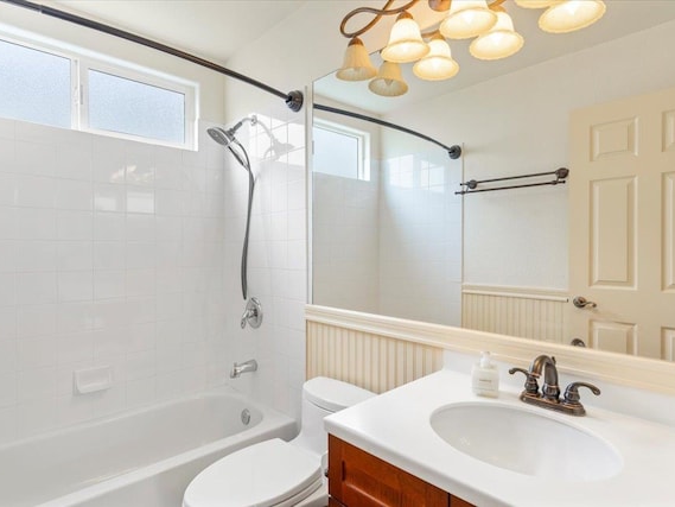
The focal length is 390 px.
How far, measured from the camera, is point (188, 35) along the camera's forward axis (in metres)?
2.25

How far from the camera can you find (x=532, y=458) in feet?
3.16

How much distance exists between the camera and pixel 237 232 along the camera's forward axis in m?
2.48

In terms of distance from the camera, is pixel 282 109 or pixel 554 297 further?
pixel 282 109

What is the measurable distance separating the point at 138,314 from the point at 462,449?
1.94 meters

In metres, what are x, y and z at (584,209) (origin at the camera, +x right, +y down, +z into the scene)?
(0.69, -0.12, 1.07)

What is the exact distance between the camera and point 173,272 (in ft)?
7.88

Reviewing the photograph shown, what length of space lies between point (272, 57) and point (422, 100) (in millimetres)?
1070

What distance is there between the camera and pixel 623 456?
77 centimetres

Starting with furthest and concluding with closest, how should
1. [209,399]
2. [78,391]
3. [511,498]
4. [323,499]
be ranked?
[209,399]
[78,391]
[323,499]
[511,498]

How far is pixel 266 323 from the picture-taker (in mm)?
2223

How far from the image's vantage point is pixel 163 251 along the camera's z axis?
235 centimetres

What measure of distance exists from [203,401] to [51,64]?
2.04 m

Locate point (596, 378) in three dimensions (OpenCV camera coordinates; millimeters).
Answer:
(671, 323, 1000)

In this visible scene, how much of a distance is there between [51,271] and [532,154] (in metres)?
2.21

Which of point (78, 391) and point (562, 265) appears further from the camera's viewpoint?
point (78, 391)

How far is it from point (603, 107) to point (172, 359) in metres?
2.42

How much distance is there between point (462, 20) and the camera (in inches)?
43.6

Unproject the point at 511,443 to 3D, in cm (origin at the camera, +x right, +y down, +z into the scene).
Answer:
(45, 49, 100)

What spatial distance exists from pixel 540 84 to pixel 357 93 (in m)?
0.81

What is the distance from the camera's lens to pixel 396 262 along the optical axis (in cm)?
167

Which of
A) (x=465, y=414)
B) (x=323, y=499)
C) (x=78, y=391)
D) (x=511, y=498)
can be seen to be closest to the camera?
(x=511, y=498)

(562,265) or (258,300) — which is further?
(258,300)
